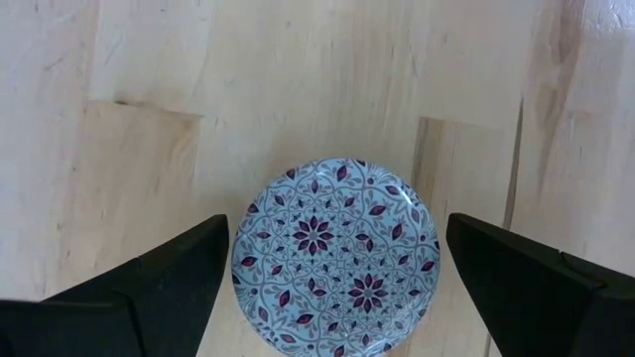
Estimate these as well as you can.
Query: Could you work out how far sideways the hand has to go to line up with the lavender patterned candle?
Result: left: 0.4 centimetres
